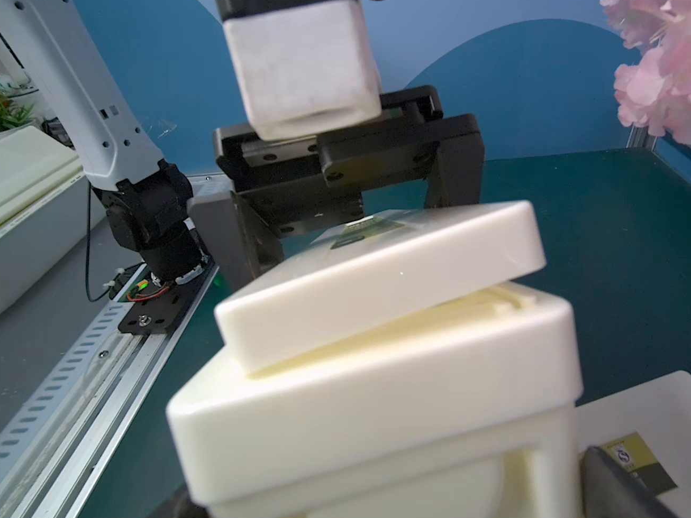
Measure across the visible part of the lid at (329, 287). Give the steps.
Physical span ≈ 6.3 cm
Edge pixels: (219, 327), (534, 214)
Span in the image = sqrt((534 - 219)^2 + (327 - 214)^2) = 335 px
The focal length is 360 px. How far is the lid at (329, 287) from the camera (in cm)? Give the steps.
Depth = focal length * physical span / span in the image = 360 * 6.3 / 335 = 6.8 cm
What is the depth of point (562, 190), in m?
0.60
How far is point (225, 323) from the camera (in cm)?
6.6
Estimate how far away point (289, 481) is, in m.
0.07
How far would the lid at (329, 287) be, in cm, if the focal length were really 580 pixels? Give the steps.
Depth = focal length * physical span / span in the image = 580 * 6.3 / 335 = 10.9 cm
